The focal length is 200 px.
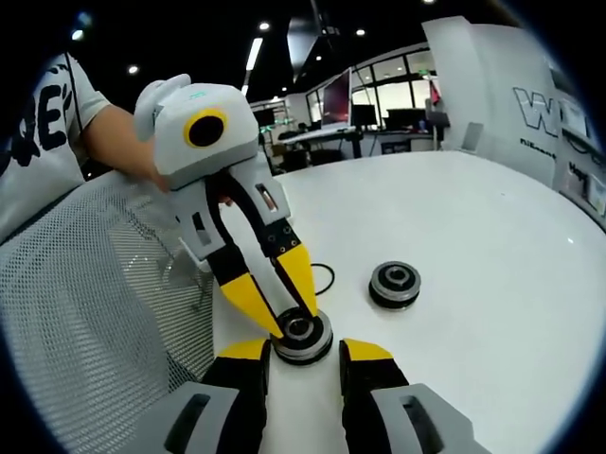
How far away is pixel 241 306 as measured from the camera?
0.113 m

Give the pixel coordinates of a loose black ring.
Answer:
[332,278]

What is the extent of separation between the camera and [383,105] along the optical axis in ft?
9.412

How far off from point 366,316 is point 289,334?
63mm

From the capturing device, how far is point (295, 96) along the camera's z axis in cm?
415.5

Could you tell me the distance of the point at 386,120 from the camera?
6.332 feet

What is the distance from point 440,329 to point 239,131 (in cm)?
20.0

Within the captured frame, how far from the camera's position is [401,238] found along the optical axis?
22.1cm

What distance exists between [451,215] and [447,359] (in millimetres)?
237

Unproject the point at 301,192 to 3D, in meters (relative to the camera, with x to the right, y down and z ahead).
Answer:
(-0.008, -0.102, 0.418)

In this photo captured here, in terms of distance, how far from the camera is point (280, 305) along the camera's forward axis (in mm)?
167

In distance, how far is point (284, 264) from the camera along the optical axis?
12.8 centimetres

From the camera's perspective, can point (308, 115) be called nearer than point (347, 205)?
No

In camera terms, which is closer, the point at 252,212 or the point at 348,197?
the point at 252,212

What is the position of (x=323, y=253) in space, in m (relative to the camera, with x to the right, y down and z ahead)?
(0.020, 0.014, 0.223)

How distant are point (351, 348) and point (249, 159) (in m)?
0.147

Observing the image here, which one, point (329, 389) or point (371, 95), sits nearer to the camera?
point (329, 389)

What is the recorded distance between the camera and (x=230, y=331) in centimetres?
14.8
